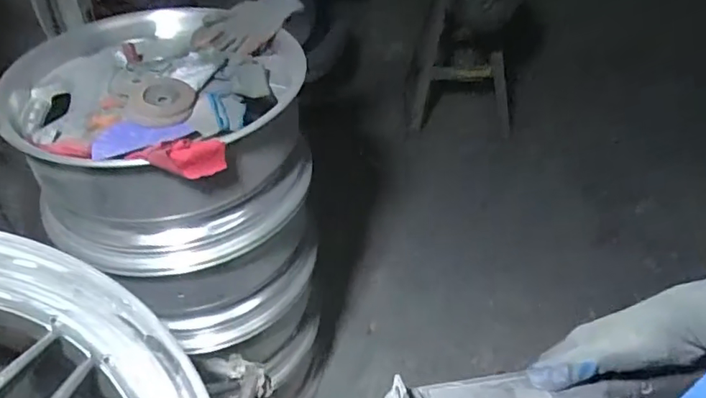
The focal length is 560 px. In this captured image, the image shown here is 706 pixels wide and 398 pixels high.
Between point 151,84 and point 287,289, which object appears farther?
point 287,289

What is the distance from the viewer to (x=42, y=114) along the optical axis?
3.038 feet

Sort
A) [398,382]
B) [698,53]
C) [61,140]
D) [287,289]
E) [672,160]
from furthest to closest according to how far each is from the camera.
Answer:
[672,160], [698,53], [287,289], [61,140], [398,382]

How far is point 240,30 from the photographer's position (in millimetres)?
1036

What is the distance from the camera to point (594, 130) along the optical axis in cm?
203.6

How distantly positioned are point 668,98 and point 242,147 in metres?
1.669

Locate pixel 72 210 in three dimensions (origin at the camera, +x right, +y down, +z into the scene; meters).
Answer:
(-0.431, 0.018, 0.848)

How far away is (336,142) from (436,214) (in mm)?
448

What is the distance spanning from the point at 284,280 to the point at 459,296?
3.183 ft

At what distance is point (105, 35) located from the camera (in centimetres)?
101.2

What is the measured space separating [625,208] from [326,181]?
1.059 metres

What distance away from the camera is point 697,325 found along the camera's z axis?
47.0 centimetres

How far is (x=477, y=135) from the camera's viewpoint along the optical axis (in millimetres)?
2016

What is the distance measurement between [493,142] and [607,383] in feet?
5.197

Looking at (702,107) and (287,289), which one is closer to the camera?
(287,289)

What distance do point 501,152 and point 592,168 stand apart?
32.7 cm

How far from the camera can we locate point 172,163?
29.28 inches

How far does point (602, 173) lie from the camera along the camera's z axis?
2.027 meters

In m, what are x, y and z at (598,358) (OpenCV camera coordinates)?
(0.208, 0.135, 0.485)

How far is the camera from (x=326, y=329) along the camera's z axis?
58.54 inches

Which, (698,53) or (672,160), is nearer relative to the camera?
(698,53)

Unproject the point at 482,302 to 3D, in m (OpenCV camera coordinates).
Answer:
(0.432, 0.345, 1.889)

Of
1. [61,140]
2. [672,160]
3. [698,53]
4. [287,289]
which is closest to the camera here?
[61,140]
